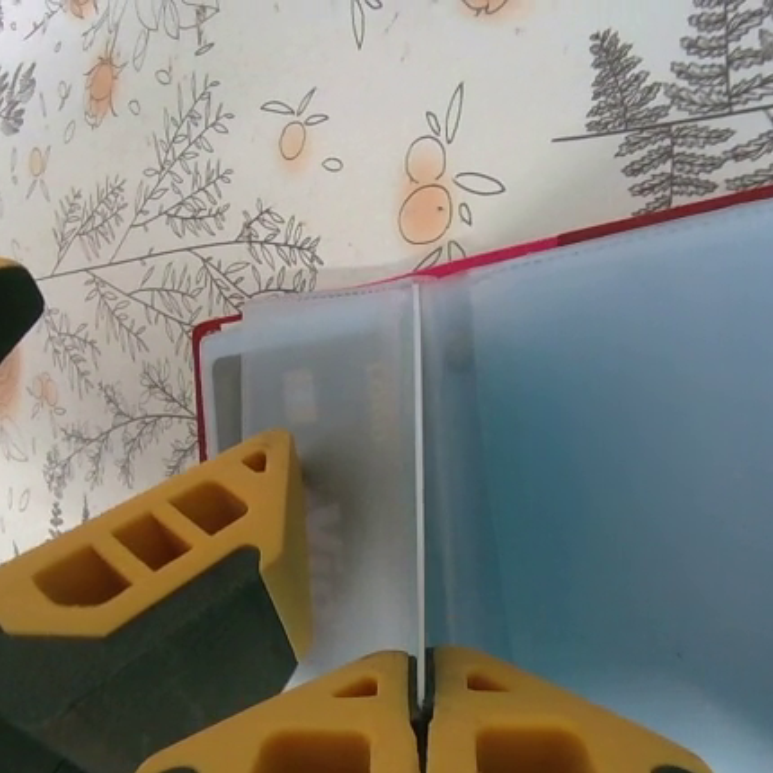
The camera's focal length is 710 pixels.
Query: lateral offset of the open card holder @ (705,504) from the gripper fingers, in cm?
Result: right 3.9
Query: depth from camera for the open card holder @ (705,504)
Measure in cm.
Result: 9.7
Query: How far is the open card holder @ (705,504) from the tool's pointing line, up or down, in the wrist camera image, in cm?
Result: up 2.0
